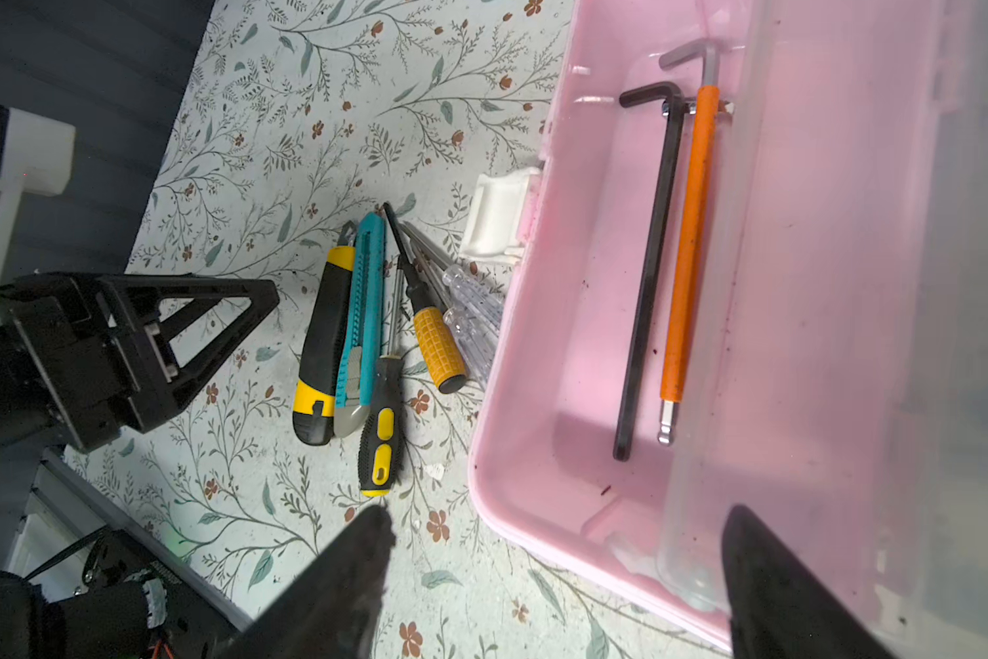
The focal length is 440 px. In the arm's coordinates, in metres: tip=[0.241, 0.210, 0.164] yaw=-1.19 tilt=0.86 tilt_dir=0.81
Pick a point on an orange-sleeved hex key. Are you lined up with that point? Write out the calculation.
Orange-sleeved hex key: at (689, 237)
Spot straight below the gripper: (679, 467)
Gap right in the image ≈ 0.017 m
Gap up in the image ≈ 0.107 m
Image right, in the arm's axes = (cos(yaw), sin(yaw)) = (cos(-1.19), sin(-1.19)) = (0.372, -0.928)
Image up, in the arm's axes = (-sin(yaw), cos(yaw)) = (0.928, 0.372)
Move = gap right × image right + gap up × image up = 0.017 × (0.372, -0.928) + 0.107 × (0.928, 0.372) = (0.106, 0.024) m
Target = tip + move = (0.241, 0.210) + (0.106, 0.024) = (0.347, 0.234) m
Distance to move = √(0.106² + 0.024²) = 0.109 m
Lined up (within 0.02 m)? 0.109 ≥ 0.02, so no
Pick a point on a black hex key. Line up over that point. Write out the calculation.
Black hex key: at (652, 277)
Spot straight below the gripper: (679, 467)
Gap right in the image ≈ -0.005 m
Gap up in the image ≈ 0.092 m
Image right, in the arm's axes = (cos(yaw), sin(yaw)) = (cos(-1.19), sin(-1.19)) = (0.372, -0.928)
Image up, in the arm's axes = (-sin(yaw), cos(yaw)) = (0.928, 0.372)
Move = gap right × image right + gap up × image up = -0.005 × (0.372, -0.928) + 0.092 × (0.928, 0.372) = (0.084, 0.039) m
Target = tip + move = (0.241, 0.210) + (0.084, 0.039) = (0.325, 0.249) m
Distance to move = √(0.084² + 0.039²) = 0.093 m
Already lined up (within 0.02 m)? 0.093 ≥ 0.02, so no
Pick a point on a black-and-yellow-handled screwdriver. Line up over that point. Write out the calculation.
Black-and-yellow-handled screwdriver: at (380, 434)
Spot straight below the gripper: (679, 467)
Gap right in the image ≈ -0.187 m
Gap up in the image ≈ 0.014 m
Image right, in the arm's axes = (cos(yaw), sin(yaw)) = (cos(-1.19), sin(-1.19)) = (0.372, -0.928)
Image up, in the arm's axes = (-sin(yaw), cos(yaw)) = (0.928, 0.372)
Move = gap right × image right + gap up × image up = -0.187 × (0.372, -0.928) + 0.014 × (0.928, 0.372) = (-0.057, 0.179) m
Target = tip + move = (0.241, 0.210) + (-0.057, 0.179) = (0.184, 0.389) m
Distance to move = √((-0.057)² + 0.179²) = 0.188 m
Already lined up (within 0.02 m)? 0.188 ≥ 0.02, so no
